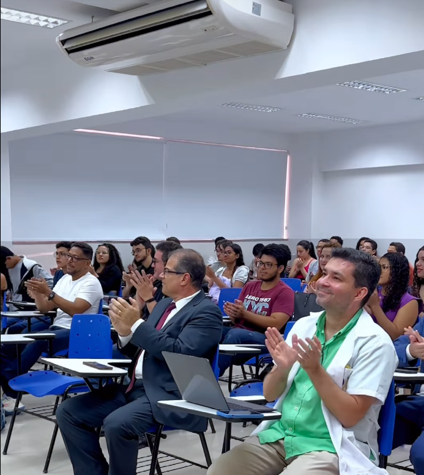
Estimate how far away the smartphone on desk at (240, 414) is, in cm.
207.9
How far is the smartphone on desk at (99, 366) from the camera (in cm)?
297.1
